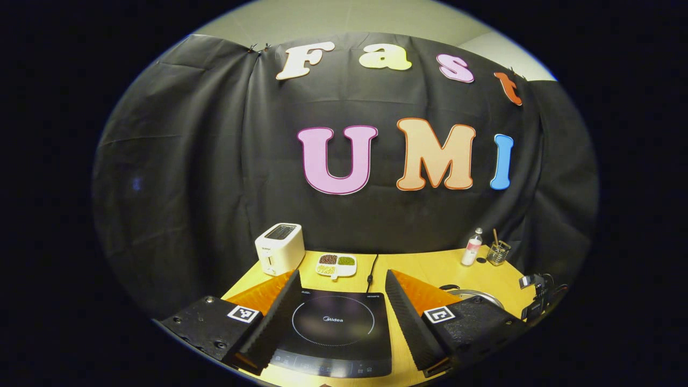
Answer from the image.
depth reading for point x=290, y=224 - 0.642m.
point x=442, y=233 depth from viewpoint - 0.643m.
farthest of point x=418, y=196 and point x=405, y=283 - Point x=418, y=196.
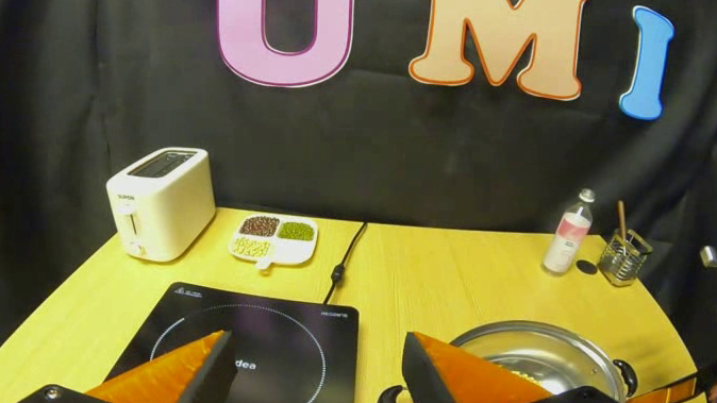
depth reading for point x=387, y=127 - 0.601m.
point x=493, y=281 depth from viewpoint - 0.546m.
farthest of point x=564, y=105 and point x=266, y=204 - Point x=266, y=204.
